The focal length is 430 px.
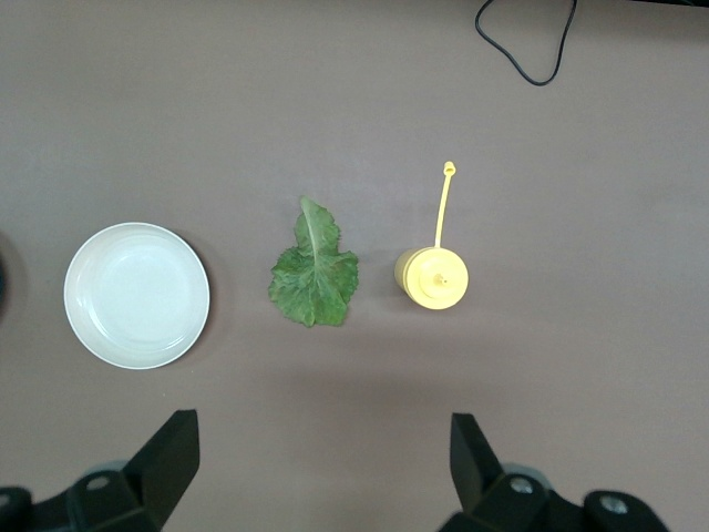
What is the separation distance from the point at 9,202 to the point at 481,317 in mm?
680

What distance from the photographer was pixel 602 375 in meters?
0.595

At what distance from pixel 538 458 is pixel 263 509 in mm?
399

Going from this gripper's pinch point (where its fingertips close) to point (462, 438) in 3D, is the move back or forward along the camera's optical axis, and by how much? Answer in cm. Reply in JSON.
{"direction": "back", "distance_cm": 3.3}

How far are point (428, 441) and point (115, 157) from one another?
59.0 cm

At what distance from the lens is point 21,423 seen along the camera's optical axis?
608mm

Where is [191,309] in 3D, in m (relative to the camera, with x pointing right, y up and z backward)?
(-0.229, -0.058, -0.590)

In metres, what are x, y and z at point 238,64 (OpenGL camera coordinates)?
(-0.162, 0.279, -0.585)

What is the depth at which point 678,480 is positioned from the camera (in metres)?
0.600

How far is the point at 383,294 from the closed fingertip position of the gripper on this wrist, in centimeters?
43.5

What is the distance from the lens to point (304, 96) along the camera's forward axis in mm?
585

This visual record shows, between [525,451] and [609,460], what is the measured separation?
0.394 feet

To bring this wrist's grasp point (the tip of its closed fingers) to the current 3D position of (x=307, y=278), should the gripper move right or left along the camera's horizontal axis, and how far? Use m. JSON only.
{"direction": "left", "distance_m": 0.056}

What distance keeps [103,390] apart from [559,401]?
0.646 meters

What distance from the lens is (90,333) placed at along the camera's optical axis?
0.584 m

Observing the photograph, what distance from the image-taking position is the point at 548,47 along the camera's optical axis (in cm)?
57.9

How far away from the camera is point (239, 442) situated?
0.606 m

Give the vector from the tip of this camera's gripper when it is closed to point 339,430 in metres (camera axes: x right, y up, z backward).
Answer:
(-0.014, -0.170, -0.440)

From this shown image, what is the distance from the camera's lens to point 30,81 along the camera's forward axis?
0.589m

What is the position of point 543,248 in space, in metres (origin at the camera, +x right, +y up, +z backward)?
(0.257, 0.026, -0.590)

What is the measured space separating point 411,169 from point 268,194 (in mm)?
200

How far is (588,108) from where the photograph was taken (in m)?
0.581
